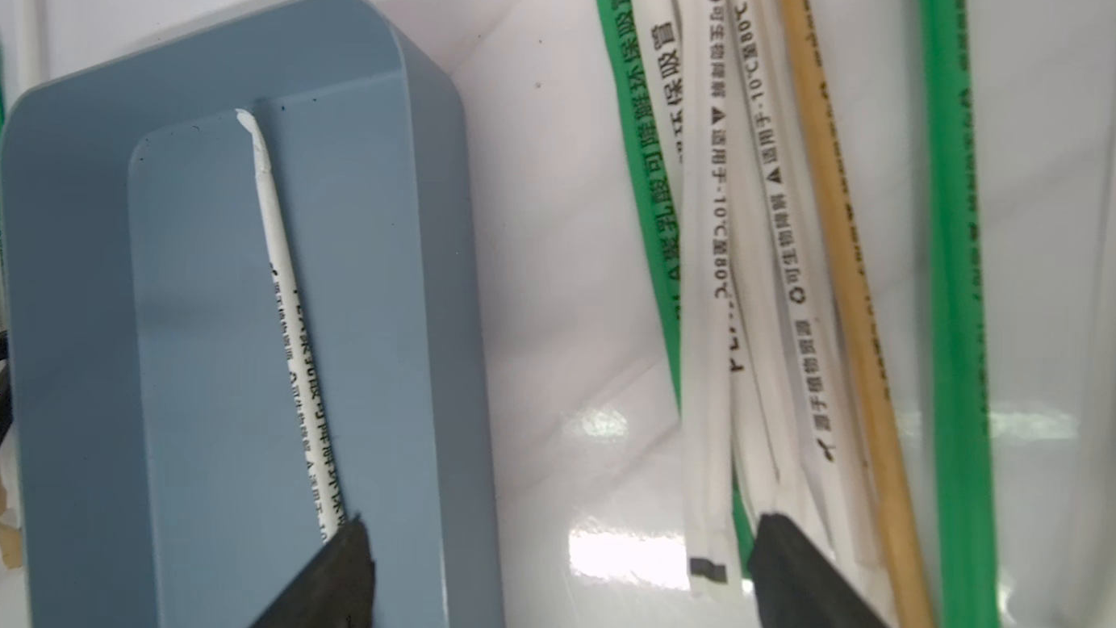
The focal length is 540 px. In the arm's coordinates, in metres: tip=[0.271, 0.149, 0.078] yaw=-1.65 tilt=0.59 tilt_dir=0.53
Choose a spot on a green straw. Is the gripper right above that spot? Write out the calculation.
Green straw: pixel (962, 429)
Spot straight below the gripper: (651, 452)
Error right in the image ≈ 0.076 m
Error up in the image ≈ 0.015 m
Image right, in the arm's axes = (cos(yaw), sin(yaw)) = (cos(-1.65), sin(-1.65)) = (-0.079, -0.997)
Image up, in the arm's axes = (-sin(yaw), cos(yaw)) = (0.997, -0.079)
Move = error right × image right + error up × image up = 0.076 × (-0.079, -0.997) + 0.015 × (0.997, -0.079) = (0.009, -0.077) m
Goal = tip + move = (0.271, 0.149) + (0.009, -0.077) = (0.280, 0.072) m
Length of the move = √(0.009² + (-0.077)²) = 0.078 m
Lined up (within 0.02 m)? 0.078 ≥ 0.02, so no
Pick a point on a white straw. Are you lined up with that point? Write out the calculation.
White straw: pixel (295, 336)
Spot straight below the gripper: (651, 452)
Error right in the image ≈ -0.128 m
Error up in the image ≈ 0.026 m
Image right, in the arm's axes = (cos(yaw), sin(yaw)) = (cos(-1.65), sin(-1.65)) = (-0.079, -0.997)
Image up, in the arm's axes = (-sin(yaw), cos(yaw)) = (0.997, -0.079)
Move = error right × image right + error up × image up = -0.128 × (-0.079, -0.997) + 0.026 × (0.997, -0.079) = (0.036, 0.126) m
Goal = tip + move = (0.271, 0.149) + (0.036, 0.126) = (0.307, 0.275) m
Length of the move = √(0.036² + 0.126²) = 0.131 m
Lined up (within 0.02 m)? 0.131 ≥ 0.02, so no
